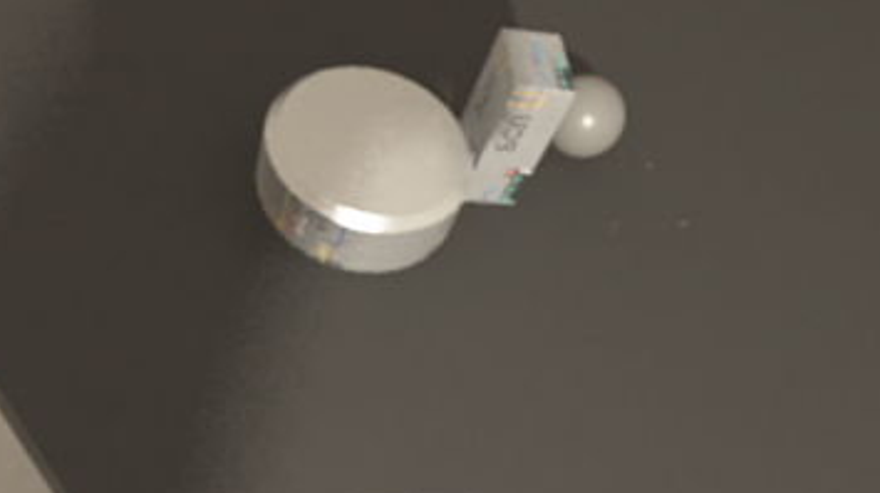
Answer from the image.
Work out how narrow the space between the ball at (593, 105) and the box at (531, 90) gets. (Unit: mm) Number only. 18
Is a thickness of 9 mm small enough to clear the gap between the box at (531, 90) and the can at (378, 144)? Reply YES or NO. NO
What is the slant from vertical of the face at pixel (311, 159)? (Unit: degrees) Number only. 90
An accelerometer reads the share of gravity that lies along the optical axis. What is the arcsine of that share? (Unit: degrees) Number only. 50
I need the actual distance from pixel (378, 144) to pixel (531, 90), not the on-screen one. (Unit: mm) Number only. 62
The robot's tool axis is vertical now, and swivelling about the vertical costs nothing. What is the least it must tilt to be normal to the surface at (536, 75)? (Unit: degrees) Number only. 1
